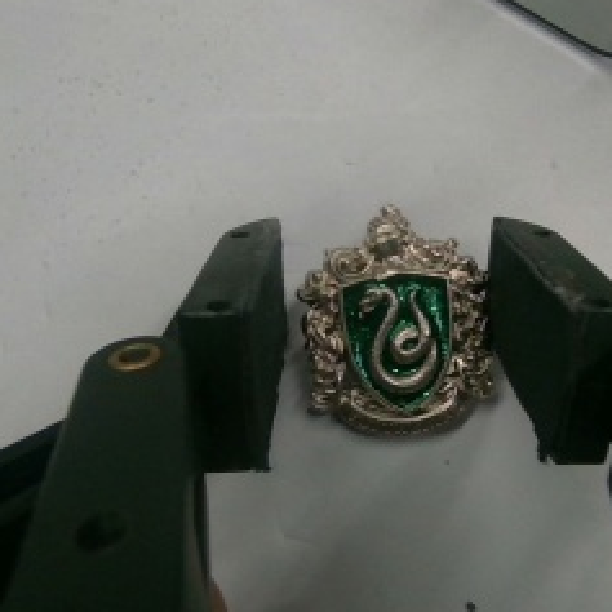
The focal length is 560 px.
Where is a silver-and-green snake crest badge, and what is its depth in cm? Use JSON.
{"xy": [391, 295], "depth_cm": 9.1}
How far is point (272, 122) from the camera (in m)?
0.126
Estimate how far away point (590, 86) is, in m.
0.132
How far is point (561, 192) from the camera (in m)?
0.120
